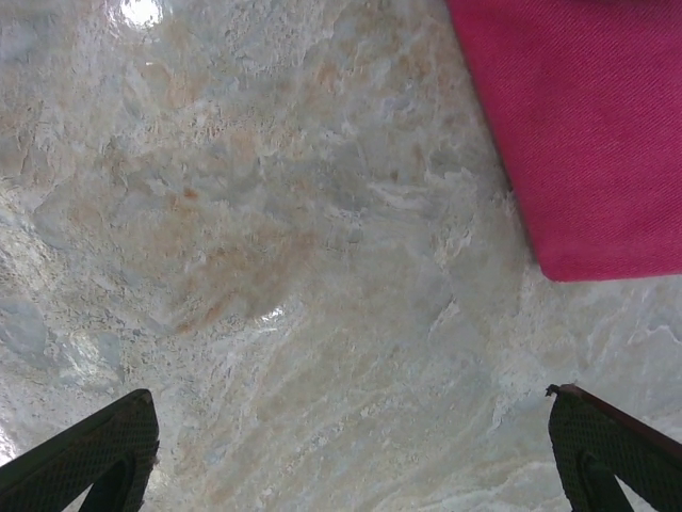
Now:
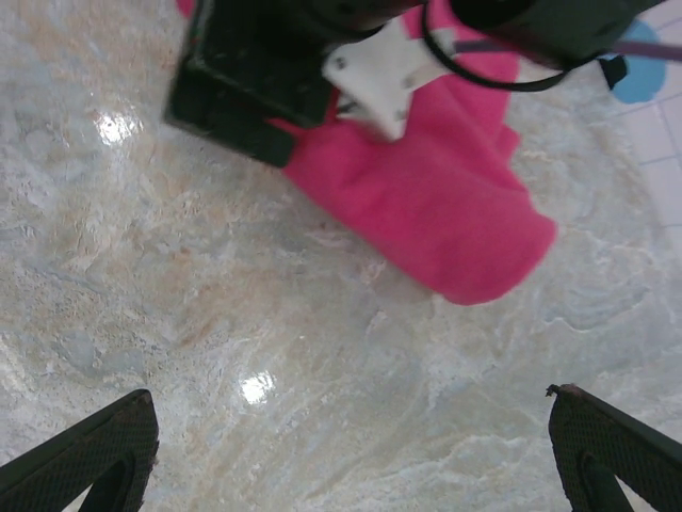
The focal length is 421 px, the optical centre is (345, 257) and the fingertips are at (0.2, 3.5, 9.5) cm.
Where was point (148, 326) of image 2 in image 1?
[129, 302]
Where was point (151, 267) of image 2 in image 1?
[138, 214]
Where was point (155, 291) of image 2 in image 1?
[142, 252]
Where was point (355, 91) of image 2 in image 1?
out of view
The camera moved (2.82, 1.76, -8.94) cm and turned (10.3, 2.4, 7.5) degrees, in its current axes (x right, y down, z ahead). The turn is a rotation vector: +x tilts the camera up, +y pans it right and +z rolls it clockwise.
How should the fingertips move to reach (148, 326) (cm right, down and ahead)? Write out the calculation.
Match in image 1: (129, 302)
Lens distortion: small
With the camera's turn undone = (129, 302) rotated by (-10.3, -2.4, -7.5) degrees = (110, 414)
Shift in y = 414 - 326 = 88 px
Pixels from centre = 414 - 257 = 157 px
Depth = (focal length · move down - pixels from centre · move ahead) / shift = (421 · 1.76 - 157 · (-8.94)) / 88 = (740.96 - (-1403.58)) / 88 = 2144.54 / 88 = 24.4 cm
Right of the camera ≈ -11.5 cm
Down from the camera ≈ 4.1 cm
From the fingertips = (right, down, depth) - fingertips = (-11.5, 4.1, 24.4) - (0.2, 3.5, 9.5) = (-11.7, 0.6, 14.9) cm
If I closed now, would that point be between the fingertips? no
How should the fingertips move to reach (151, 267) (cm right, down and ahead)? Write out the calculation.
Match in image 1: (138, 214)
Lens distortion: small
With the camera's turn undone = (138, 214) rotated by (-10.3, -2.4, -7.5) degrees = (116, 319)
Shift in y = 319 - 267 = 52 px
Pixels from centre = 319 - 257 = 62 px
Depth = (focal length · move down - pixels from centre · move ahead) / shift = (421 · 1.76 - 62 · (-8.94)) / 52 = (740.96 - (-554.28)) / 52 = 1295.24 / 52 = 24.9 cm
Right of the camera = (x - centre x) · depth / focal length = (151 - 345) · 24.9 / 421 = -11.5 cm
Down from the camera = (y - centre y) · depth / focal length = (267 - 257) · 24.9 / 421 = 0.6 cm
From the fingertips = (right, down, depth) - fingertips = (-11.5, 0.6, 24.9) - (0.2, 3.5, 9.5) = (-11.7, -2.9, 15.4) cm
If I closed now, would that point be between the fingertips? no
